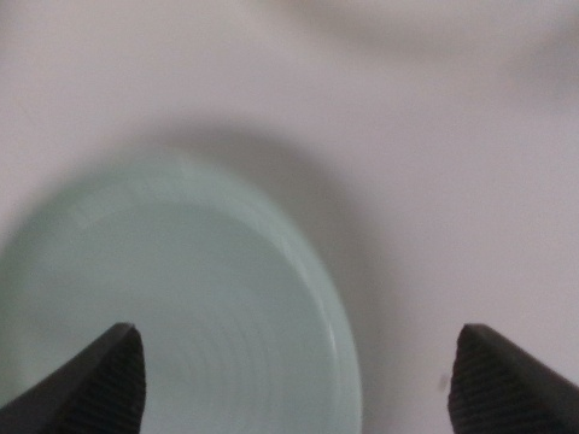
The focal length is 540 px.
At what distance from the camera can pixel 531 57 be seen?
0.200 metres

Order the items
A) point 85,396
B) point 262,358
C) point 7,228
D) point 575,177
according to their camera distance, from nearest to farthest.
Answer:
point 85,396
point 575,177
point 262,358
point 7,228

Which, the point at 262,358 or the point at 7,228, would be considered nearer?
the point at 262,358

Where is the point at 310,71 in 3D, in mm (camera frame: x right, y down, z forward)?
(8, -58, 218)

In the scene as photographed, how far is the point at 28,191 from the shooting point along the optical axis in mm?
247

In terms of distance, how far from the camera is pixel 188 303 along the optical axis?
225 mm

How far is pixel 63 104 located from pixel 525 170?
0.641 ft

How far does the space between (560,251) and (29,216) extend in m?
0.218

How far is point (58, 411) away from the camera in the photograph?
7.8 centimetres

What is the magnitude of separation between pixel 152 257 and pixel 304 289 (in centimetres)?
6.7

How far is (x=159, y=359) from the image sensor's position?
227mm

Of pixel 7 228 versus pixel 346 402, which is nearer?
pixel 346 402

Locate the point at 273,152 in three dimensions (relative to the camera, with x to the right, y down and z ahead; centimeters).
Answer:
(-0.7, -2.6, 22.1)

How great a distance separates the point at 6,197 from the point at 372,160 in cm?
16.9

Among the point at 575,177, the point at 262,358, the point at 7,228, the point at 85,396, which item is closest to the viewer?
the point at 85,396

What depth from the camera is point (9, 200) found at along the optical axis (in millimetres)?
250

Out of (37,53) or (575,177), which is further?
(37,53)

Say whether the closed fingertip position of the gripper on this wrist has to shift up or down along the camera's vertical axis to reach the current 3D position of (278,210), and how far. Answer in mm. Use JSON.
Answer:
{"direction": "up", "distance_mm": 35}

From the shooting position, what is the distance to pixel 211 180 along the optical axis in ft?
0.732

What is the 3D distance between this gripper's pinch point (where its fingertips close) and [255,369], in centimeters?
10.3

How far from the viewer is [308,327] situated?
21.3cm

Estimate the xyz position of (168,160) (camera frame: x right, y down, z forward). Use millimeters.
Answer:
(-51, -23, 226)

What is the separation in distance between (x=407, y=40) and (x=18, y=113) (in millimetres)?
177

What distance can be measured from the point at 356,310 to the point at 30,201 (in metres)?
0.154

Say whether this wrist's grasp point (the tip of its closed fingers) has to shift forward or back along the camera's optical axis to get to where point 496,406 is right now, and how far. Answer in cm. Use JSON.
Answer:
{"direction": "back", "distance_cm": 1.9}

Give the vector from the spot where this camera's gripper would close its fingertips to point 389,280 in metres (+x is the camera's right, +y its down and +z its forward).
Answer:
(0.037, -0.009, 0.090)

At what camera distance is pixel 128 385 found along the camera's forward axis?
10.6cm
